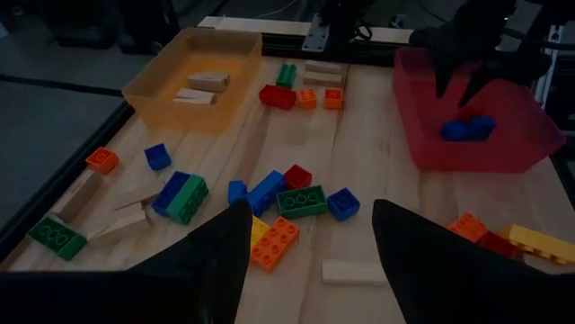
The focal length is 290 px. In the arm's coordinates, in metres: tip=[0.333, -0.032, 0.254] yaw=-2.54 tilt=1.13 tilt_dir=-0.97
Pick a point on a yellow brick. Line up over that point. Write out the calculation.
Yellow brick: at (537, 241)
Spot straight below the gripper: below the picture
Error right in the picture ≈ 0.275 m
Error up in the picture ≈ 0.106 m
Picture right, in the arm's axes = (cos(yaw), sin(yaw)) = (cos(-2.54), sin(-2.54)) = (-0.824, -0.566)
Picture up, in the arm's axes = (-sin(yaw), cos(yaw)) = (0.566, -0.824)
Move = error right × picture right + error up × picture up = 0.275 × (-0.824, -0.566) + 0.106 × (0.566, -0.824) = (-0.167, -0.243) m
Goal = tip + move = (0.333, -0.032) + (-0.167, -0.243) = (0.166, -0.275) m
Length of the move = √((-0.167)² + (-0.243)²) = 0.295 m
Already lined up (within 0.02 m)? 0.295 ≥ 0.02, so no
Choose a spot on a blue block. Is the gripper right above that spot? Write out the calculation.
Blue block: at (342, 202)
Spot straight below the gripper: below the picture
Error right in the picture ≈ 0.059 m
Error up in the picture ≈ 0.172 m
Picture right, in the arm's axes = (cos(yaw), sin(yaw)) = (cos(-2.54), sin(-2.54)) = (-0.824, -0.566)
Picture up, in the arm's axes = (-sin(yaw), cos(yaw)) = (0.566, -0.824)
Move = error right × picture right + error up × picture up = 0.059 × (-0.824, -0.566) + 0.172 × (0.566, -0.824) = (0.049, -0.175) m
Goal = tip + move = (0.333, -0.032) + (0.049, -0.175) = (0.382, -0.207) m
Length of the move = √(0.049² + (-0.175)²) = 0.182 m
Lined up (within 0.02 m)? 0.182 ≥ 0.02, so no
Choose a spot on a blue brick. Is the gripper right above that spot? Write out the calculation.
Blue brick: at (262, 193)
Spot straight below the gripper: below the picture
Error right in the picture ≈ -0.047 m
Error up in the picture ≈ 0.180 m
Picture right, in the arm's axes = (cos(yaw), sin(yaw)) = (cos(-2.54), sin(-2.54)) = (-0.824, -0.566)
Picture up, in the arm's axes = (-sin(yaw), cos(yaw)) = (0.566, -0.824)
Move = error right × picture right + error up × picture up = -0.047 × (-0.824, -0.566) + 0.180 × (0.566, -0.824) = (0.141, -0.122) m
Goal = tip + move = (0.333, -0.032) + (0.141, -0.122) = (0.474, -0.154) m
Length of the move = √(0.141² + (-0.122)²) = 0.186 m
Lined up (within 0.02 m)? 0.186 ≥ 0.02, so no
